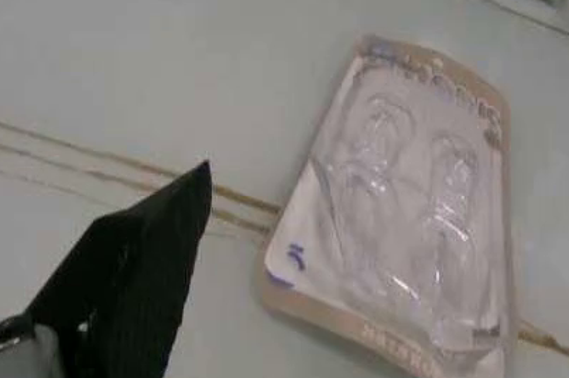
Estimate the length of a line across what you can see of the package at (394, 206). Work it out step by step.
Physical size ≈ 10.7 cm
Endpoints: (302, 166), (511, 258)
Apparent size = √((511 - 302)² + (258 - 166)²) = 228 px
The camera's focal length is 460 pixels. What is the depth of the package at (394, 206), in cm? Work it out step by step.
Depth = focal length · physical size / apparent size = 460 · 10.7 / 228 = 21.6 cm
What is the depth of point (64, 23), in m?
0.255
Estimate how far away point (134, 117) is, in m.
0.223
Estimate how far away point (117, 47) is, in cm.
25.4
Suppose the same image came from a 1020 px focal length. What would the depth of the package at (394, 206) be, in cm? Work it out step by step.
Depth = focal length · physical size / apparent size = 1020 · 10.7 / 228 = 47.9 cm
